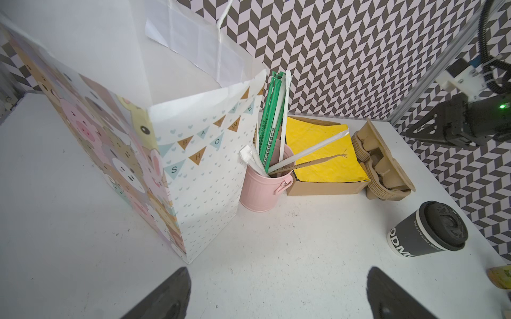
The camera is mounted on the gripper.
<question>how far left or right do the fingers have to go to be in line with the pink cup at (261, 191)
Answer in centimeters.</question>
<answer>2.0 cm to the left.</answer>
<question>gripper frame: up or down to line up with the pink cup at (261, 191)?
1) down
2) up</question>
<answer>1)</answer>
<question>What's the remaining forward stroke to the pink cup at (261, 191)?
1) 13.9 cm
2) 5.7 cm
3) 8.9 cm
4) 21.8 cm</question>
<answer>4)</answer>
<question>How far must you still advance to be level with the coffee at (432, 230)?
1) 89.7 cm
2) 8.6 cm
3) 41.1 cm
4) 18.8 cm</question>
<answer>4)</answer>
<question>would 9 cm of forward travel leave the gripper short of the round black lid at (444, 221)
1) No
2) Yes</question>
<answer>2)</answer>
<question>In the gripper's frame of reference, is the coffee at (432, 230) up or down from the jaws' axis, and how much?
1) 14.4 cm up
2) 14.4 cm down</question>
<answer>2)</answer>
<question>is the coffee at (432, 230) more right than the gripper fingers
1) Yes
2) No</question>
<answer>1)</answer>
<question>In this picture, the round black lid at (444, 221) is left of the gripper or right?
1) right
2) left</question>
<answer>1)</answer>
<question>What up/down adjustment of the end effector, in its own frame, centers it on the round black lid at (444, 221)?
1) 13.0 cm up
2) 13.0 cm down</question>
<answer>2)</answer>
